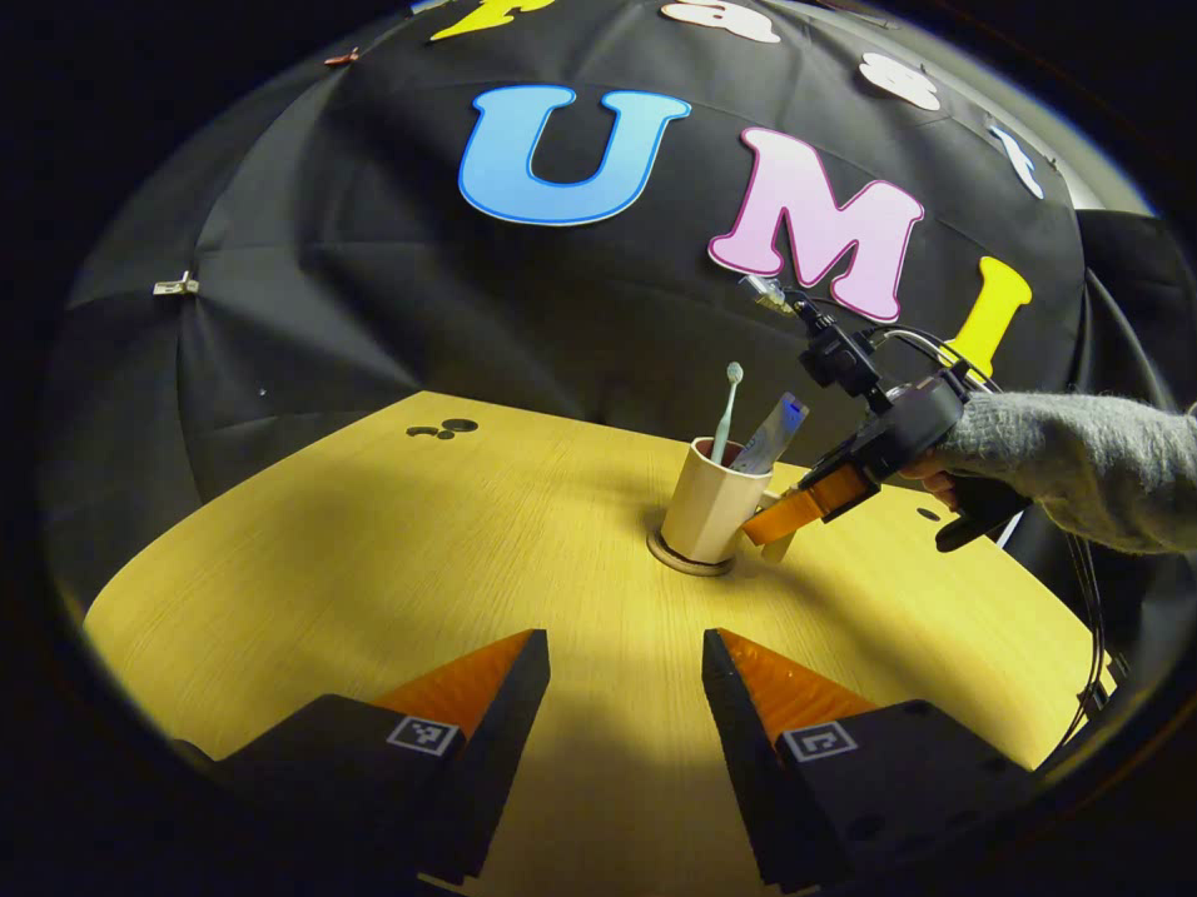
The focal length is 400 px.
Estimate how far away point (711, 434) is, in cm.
69.9
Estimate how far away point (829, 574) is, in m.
0.383
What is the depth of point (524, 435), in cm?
57.7
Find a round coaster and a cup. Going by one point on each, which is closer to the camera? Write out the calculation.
Round coaster: pixel (665, 554), depth ≈ 36.6 cm
Cup: pixel (720, 496), depth ≈ 32.4 cm
Comparison: 32.4 < 36.6
Closer: cup
